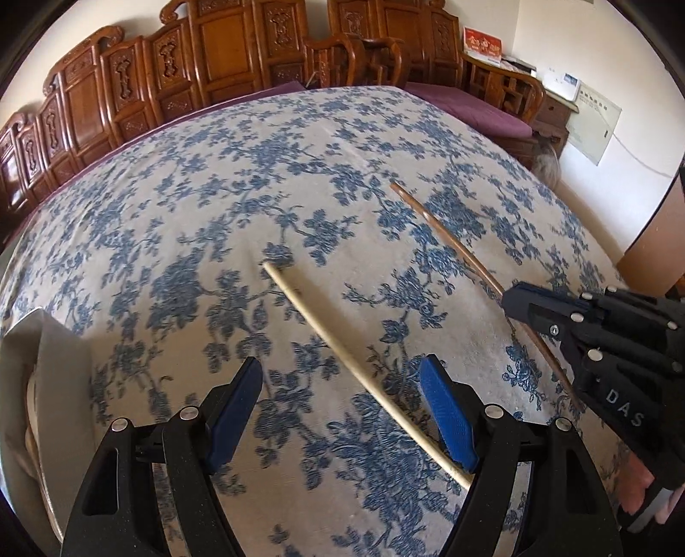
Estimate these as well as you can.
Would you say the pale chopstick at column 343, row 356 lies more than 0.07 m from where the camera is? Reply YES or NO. YES
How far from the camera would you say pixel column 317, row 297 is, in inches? That's 6.3 in.
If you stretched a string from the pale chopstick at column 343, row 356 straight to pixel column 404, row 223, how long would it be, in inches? Best guess: 4.6 in.
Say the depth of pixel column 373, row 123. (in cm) I'd say 31.7 cm.
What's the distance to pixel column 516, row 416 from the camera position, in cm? The camera is 11.6 cm from pixel column 516, row 416.
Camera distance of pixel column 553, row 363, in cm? 13.0 cm.
